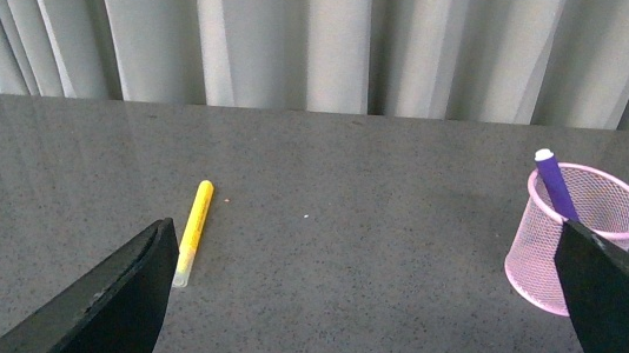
the purple pen at (554, 184) sideways correction:
18.2 cm to the right
gap fingertips the cup at (584, 240):
4.4 cm
tool tip to the purple pen at (554, 184) along axis:
23.3 cm
